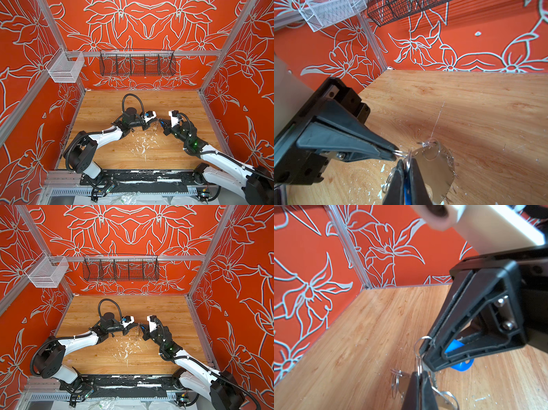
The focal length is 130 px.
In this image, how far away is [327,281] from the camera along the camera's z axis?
22.64 inches

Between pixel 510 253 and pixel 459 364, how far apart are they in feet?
0.303

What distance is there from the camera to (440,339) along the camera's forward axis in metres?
0.096

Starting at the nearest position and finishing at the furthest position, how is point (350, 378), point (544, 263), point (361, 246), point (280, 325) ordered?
point (544, 263)
point (350, 378)
point (280, 325)
point (361, 246)

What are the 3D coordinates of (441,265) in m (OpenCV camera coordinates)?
(0.145, -0.187, 0.607)

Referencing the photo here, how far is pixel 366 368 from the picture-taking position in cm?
36.3

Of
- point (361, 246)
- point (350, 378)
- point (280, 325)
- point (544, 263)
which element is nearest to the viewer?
point (544, 263)

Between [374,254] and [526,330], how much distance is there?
0.685 meters

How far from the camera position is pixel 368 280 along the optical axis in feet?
2.537

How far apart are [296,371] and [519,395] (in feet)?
1.865

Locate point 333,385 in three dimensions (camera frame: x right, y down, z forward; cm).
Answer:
(-19.4, 18.4, 35.2)

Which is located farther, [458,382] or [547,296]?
[458,382]

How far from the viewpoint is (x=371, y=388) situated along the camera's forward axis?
31.9cm

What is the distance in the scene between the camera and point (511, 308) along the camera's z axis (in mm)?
88

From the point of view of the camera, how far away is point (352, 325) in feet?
1.688

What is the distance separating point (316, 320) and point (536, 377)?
68.1cm

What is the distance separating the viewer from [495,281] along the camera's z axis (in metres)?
0.081

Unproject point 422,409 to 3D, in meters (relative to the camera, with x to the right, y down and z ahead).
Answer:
(0.006, 0.046, 0.064)

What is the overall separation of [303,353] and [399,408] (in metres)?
0.419

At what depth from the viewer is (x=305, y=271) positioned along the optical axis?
0.500 m

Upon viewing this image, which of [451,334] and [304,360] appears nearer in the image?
[451,334]

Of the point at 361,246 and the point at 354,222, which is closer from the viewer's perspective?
the point at 354,222

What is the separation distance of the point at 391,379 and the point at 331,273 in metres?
0.504
